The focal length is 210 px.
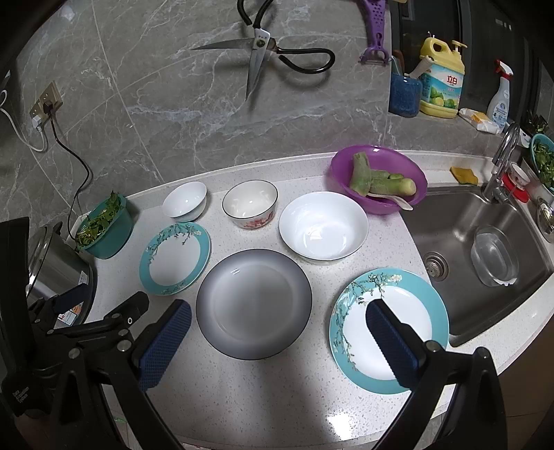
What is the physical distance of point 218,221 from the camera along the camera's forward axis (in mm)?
460

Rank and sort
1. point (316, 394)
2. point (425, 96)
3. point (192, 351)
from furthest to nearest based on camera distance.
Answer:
point (425, 96)
point (192, 351)
point (316, 394)

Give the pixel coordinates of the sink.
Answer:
(462, 306)

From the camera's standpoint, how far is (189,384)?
0.254m

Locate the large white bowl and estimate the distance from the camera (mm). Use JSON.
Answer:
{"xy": [324, 225], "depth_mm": 426}

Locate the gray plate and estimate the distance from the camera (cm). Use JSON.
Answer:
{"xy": [255, 303], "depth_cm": 33.6}

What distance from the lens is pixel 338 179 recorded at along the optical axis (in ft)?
1.350

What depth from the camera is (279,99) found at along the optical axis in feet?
1.233

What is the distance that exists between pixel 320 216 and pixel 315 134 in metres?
0.189

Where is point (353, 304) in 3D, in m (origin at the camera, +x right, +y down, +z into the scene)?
(0.117, 0.115, 0.306)

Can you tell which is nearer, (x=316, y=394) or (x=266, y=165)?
(x=316, y=394)

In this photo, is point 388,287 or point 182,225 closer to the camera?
point 388,287

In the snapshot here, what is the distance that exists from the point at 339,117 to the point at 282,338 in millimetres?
451

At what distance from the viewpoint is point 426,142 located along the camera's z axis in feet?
1.497

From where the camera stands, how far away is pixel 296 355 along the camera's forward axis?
0.917 ft

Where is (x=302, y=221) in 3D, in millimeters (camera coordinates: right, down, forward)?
(49, -19, 433)

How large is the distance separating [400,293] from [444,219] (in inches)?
18.75

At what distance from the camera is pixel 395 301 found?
0.992ft

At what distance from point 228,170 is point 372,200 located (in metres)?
0.329

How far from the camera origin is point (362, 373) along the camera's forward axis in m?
0.239

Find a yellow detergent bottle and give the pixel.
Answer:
[441, 83]
